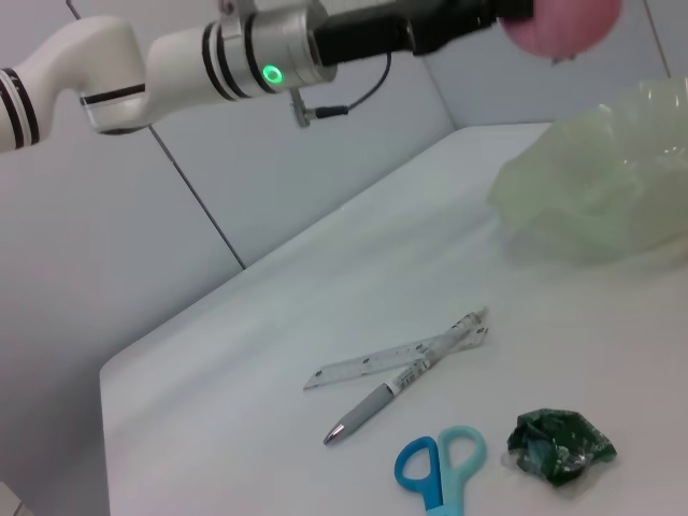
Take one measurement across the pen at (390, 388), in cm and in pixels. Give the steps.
True span: about 14.9 cm
Opposite edges: (324, 444), (486, 309)
Span in pixels = sqrt((486 - 324)^2 + (444 - 309)^2) = 211 px
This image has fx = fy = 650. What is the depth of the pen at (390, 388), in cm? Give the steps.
Depth = focal length * true span / span in pixels = 650 * 14.9 / 211 = 45.9 cm
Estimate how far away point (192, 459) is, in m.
0.497
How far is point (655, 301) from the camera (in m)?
0.390
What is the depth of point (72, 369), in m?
0.810
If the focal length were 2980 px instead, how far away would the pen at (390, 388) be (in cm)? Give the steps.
Depth = focal length * true span / span in pixels = 2980 * 14.9 / 211 = 210.4 cm
